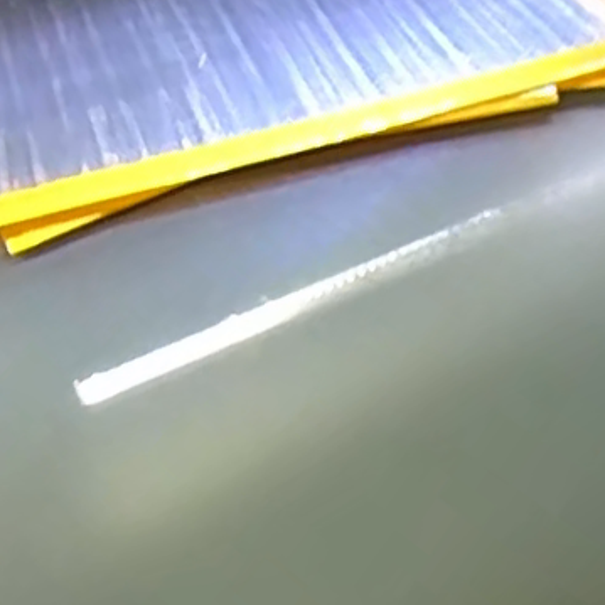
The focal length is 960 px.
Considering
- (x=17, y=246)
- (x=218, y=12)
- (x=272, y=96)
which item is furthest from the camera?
(x=218, y=12)

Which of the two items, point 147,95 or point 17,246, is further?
point 147,95

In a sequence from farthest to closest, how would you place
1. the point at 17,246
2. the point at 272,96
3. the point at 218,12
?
the point at 218,12 → the point at 272,96 → the point at 17,246

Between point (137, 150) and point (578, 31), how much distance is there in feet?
1.042

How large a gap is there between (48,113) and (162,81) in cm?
8.5

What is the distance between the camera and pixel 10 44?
73.1 cm

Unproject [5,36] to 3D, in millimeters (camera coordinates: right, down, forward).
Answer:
(-234, -210, 741)

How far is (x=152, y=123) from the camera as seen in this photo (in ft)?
2.102

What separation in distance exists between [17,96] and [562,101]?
37.8cm

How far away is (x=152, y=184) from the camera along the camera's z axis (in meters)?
0.604

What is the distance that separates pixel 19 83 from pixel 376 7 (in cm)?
27.3

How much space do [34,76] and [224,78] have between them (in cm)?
14.5

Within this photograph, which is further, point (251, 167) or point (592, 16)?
point (592, 16)

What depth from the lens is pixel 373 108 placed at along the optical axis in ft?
2.098

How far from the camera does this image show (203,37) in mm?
714

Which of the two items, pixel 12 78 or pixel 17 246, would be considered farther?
pixel 12 78

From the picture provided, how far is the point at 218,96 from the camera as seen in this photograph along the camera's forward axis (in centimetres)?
65.3

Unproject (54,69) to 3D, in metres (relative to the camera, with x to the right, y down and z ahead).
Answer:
(-0.183, -0.172, 0.695)

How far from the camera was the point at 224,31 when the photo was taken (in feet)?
2.352

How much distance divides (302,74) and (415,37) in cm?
9.0

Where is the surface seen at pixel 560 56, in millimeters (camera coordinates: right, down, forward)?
(174, -167, 655)

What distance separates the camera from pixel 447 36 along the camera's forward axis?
2.252 feet

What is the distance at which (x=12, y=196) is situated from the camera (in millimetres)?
599
